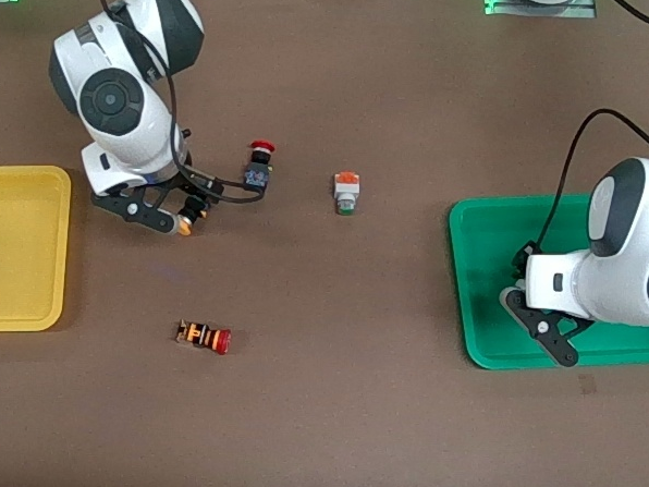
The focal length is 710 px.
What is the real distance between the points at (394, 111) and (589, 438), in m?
0.579
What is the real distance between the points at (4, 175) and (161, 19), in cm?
47.8
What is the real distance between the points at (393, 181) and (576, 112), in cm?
33.6
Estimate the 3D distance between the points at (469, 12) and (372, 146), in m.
0.314
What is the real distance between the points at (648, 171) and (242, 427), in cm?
61.0
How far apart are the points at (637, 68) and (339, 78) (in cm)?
50.9
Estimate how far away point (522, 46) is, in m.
1.217
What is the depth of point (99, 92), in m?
0.735
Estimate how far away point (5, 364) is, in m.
1.047
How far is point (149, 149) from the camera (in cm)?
78.8
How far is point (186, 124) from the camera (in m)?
1.175
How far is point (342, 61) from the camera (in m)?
1.211
